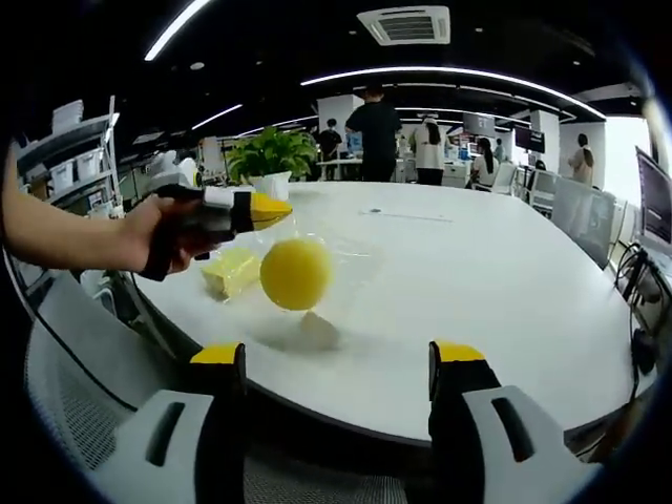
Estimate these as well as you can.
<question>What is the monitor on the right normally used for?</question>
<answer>Displaying a computer's output.</answer>
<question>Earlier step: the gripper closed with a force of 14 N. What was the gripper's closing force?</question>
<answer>The gripper closed with a force of 14 N.</answer>
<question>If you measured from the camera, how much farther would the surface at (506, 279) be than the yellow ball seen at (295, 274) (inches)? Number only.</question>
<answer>2.8</answer>
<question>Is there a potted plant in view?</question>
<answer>Yes, a leafy green plant in a white pot is in view.</answer>
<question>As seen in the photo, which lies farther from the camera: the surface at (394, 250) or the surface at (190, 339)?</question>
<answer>surface at (394, 250)</answer>
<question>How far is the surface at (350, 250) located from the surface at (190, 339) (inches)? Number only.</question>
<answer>13.2</answer>
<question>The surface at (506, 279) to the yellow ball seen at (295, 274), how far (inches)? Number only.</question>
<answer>13.5</answer>
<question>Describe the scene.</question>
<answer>A large white table stands in a busy office with a dark ceiling and bright strip lights. Several people are standing or sitting in the background, and shelves line the left side. A hand holds a yellow-tipped device over the table, near some yellow items.</answer>
